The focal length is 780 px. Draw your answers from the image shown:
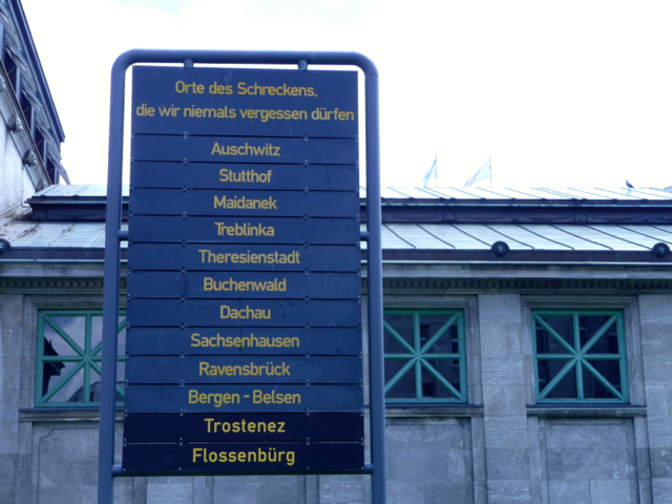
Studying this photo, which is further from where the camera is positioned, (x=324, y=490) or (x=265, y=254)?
(x=324, y=490)

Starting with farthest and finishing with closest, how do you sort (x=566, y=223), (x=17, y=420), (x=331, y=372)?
(x=566, y=223), (x=17, y=420), (x=331, y=372)

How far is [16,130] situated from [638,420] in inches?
642

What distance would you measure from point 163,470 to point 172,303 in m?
1.73

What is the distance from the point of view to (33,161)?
22.4 m

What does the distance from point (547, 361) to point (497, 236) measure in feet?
10.6

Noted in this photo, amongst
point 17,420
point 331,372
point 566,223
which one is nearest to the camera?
point 331,372

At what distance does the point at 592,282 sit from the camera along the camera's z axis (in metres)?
15.9

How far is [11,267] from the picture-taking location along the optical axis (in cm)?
1463

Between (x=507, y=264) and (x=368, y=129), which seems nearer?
(x=368, y=129)

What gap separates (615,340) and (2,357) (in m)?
12.1

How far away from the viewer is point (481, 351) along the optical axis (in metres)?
15.5

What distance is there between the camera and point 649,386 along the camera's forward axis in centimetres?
1560

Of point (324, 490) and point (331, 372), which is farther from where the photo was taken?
point (324, 490)

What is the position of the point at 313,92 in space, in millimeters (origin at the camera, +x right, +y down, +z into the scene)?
(-261, -1840, 9078)

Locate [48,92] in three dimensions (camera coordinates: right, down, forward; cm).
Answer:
(-1000, -554, 2733)

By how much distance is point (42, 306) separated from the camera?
1511 centimetres

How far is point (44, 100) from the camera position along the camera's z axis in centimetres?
2678

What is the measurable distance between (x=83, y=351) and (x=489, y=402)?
7.93m

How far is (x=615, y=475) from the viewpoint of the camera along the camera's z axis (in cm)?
1527

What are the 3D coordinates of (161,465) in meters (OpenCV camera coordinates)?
(-1.79, 2.19, 8.03)

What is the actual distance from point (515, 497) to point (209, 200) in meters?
9.51

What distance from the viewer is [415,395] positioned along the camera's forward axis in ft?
50.9
